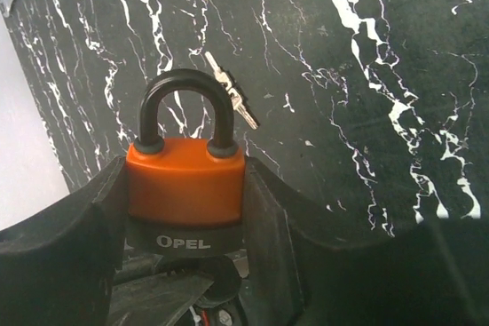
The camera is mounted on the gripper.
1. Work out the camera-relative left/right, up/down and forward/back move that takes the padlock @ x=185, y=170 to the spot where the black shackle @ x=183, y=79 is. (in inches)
left by 0.0; up by 1.2; back by 0.2
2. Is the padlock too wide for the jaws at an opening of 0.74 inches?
Yep.
